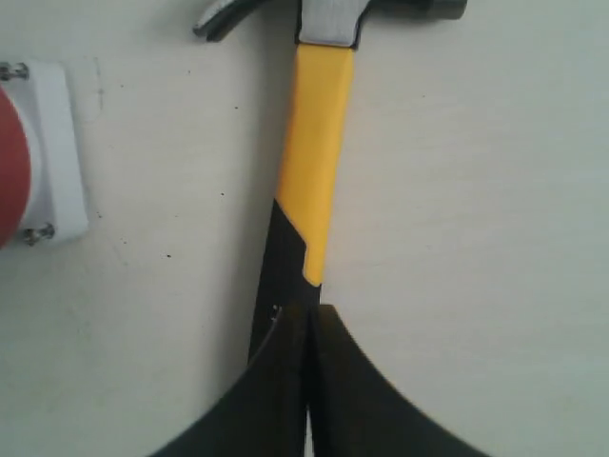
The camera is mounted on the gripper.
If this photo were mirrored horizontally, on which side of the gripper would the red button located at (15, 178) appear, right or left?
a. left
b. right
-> b
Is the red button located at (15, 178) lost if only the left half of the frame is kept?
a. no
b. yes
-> a
